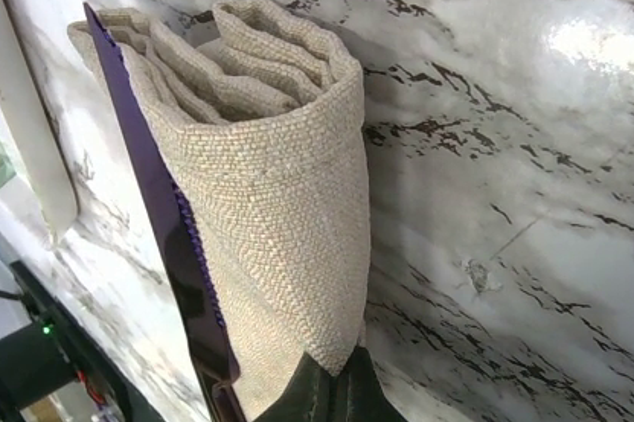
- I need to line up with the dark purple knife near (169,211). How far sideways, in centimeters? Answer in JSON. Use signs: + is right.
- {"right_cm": -4.2}
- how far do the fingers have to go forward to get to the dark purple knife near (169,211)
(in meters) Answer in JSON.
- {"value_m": 0.029}
